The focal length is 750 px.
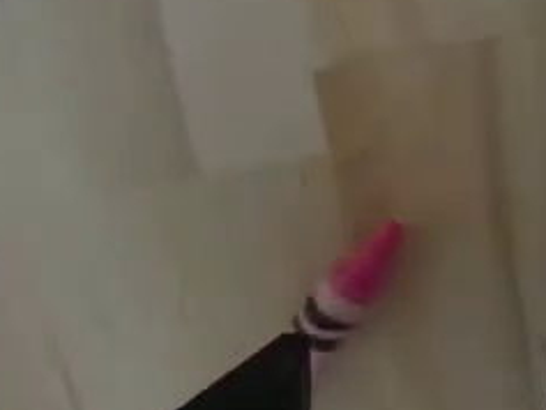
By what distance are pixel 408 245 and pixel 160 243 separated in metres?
0.043

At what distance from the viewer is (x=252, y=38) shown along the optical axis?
0.111 metres

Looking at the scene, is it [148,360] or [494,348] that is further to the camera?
[148,360]

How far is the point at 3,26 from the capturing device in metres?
0.128

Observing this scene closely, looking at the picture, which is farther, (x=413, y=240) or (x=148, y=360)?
(x=148, y=360)

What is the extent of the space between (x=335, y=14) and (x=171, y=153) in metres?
0.035

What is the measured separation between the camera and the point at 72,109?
0.417 feet

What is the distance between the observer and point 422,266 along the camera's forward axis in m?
0.109

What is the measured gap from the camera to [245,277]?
0.402 feet

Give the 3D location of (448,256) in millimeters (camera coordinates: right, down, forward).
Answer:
(26, 8, 107)

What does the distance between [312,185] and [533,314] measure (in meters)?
0.038

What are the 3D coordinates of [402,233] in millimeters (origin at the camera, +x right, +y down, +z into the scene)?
(19, 4, 108)

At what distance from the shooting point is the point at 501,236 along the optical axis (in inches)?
4.06

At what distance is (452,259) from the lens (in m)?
0.107

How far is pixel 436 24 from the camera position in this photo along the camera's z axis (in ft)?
0.325

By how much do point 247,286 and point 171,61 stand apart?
0.122 ft

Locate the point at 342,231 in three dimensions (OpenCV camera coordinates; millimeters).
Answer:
(11, 4, 113)

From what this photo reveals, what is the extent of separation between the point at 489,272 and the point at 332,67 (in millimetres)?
37

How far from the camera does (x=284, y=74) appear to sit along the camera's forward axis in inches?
4.33

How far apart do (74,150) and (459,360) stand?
0.234 feet
